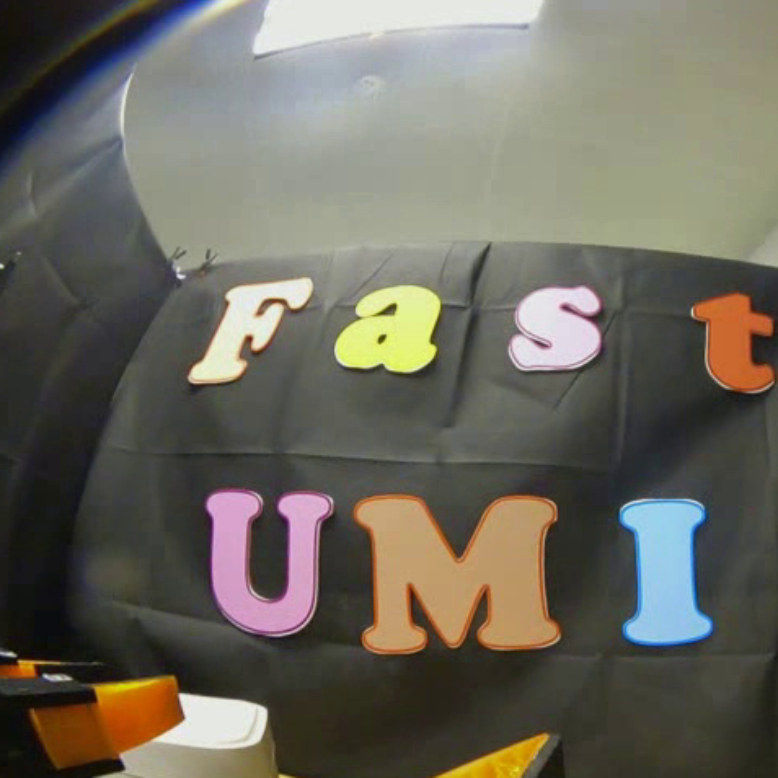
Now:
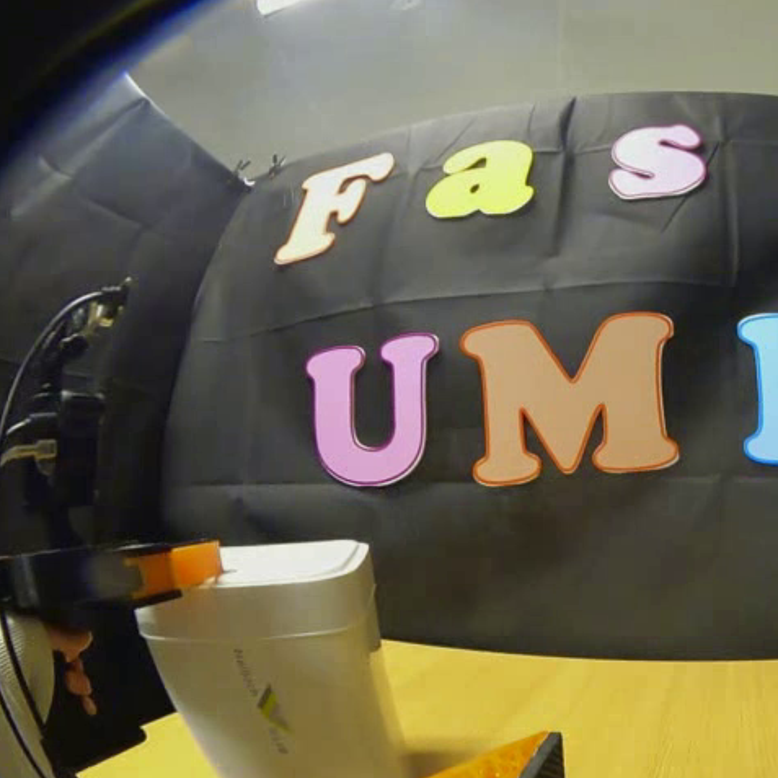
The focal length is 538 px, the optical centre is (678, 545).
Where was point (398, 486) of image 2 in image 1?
[291, 640]
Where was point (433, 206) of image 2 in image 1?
[340, 352]
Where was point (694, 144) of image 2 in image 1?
[593, 310]
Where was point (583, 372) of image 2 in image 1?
[469, 553]
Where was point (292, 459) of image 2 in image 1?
[189, 593]
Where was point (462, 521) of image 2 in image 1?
[353, 679]
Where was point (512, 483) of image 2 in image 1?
[399, 652]
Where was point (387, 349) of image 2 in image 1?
[284, 503]
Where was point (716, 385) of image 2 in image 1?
[598, 569]
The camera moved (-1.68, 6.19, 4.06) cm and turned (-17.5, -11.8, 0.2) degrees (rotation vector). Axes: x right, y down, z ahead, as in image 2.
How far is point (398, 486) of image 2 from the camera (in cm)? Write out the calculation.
In image 1: (291, 640)
Lens distortion: too large to triangulate
Depth ≈ 85.0 cm
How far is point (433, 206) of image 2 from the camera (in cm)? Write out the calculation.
In image 1: (340, 352)
Lens distortion: too large to triangulate
Depth ≈ 78.5 cm
